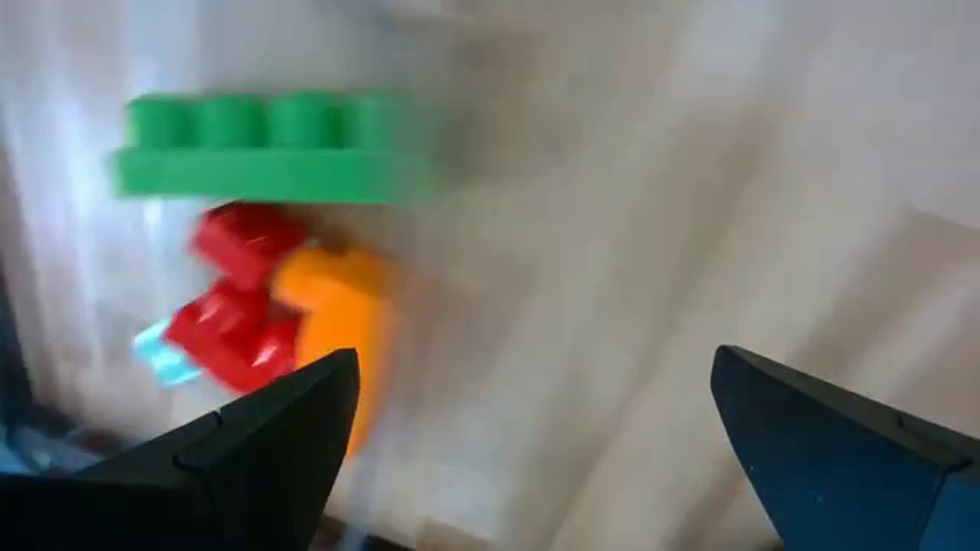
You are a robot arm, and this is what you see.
What does the green brick @ (297,147) measure lengthwise? Use cm. Roughly is fine.
Answer:
Roughly 11 centimetres.
Looking at this photo, what's the depth of the green brick @ (297,147)? Use cm. Roughly is fine.
Answer:
Roughly 18 centimetres.
Quick check: width of the green brick @ (297,147)? Use cm. Roughly is fine.
Answer:
Roughly 4 centimetres.
